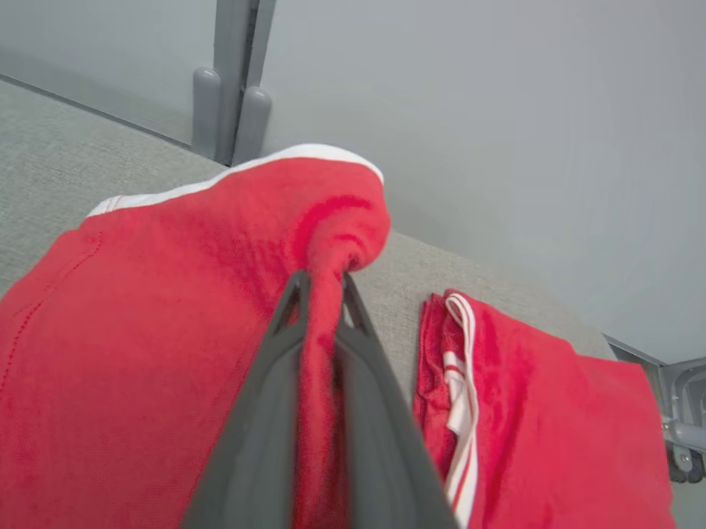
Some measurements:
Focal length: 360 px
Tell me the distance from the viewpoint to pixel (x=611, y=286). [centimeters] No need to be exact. Around 68 centimeters
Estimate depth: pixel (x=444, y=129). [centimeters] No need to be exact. Around 48 centimeters
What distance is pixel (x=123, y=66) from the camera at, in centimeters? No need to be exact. Around 47 centimeters
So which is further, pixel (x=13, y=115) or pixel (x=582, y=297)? Pixel (x=582, y=297)
